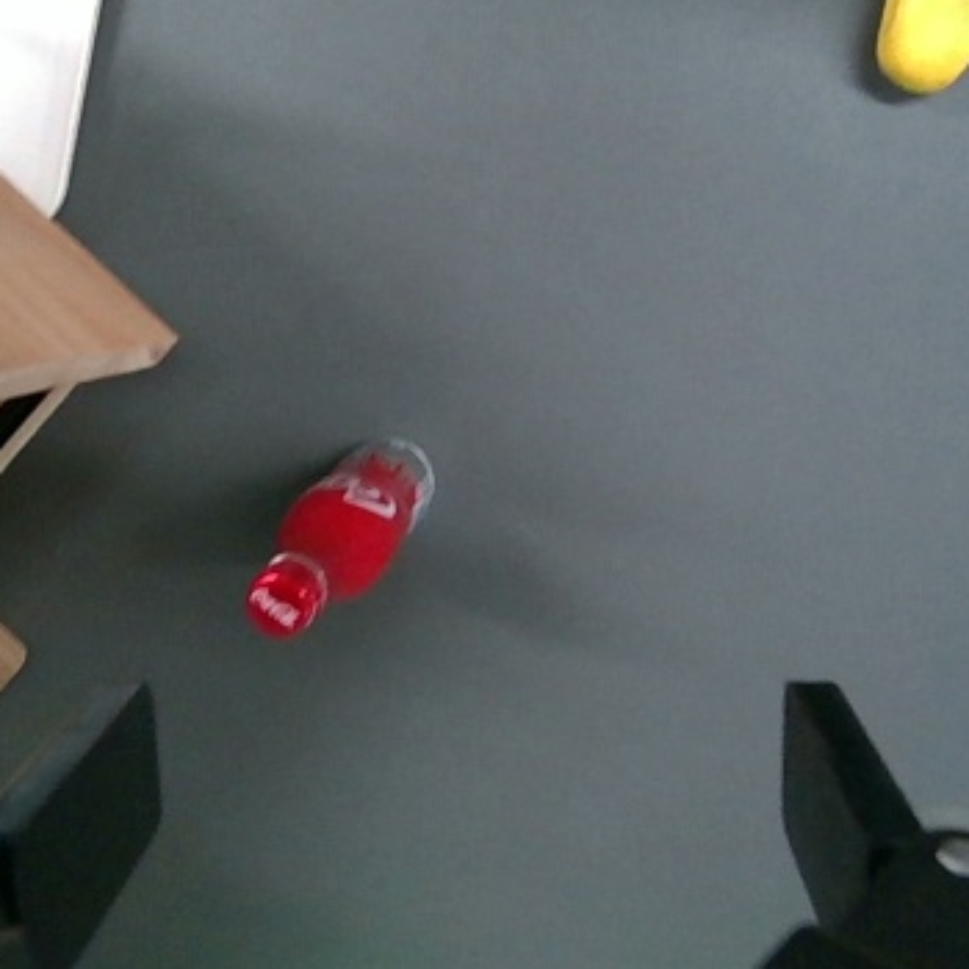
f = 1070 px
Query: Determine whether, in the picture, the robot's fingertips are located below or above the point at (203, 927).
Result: Above.
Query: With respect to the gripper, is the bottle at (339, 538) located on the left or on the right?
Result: Left.
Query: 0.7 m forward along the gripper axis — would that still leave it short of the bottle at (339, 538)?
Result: No.
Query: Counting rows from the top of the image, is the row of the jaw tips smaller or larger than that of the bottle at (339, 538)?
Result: Larger.
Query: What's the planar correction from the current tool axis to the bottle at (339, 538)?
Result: Left 0.073 m / down 0.074 m.
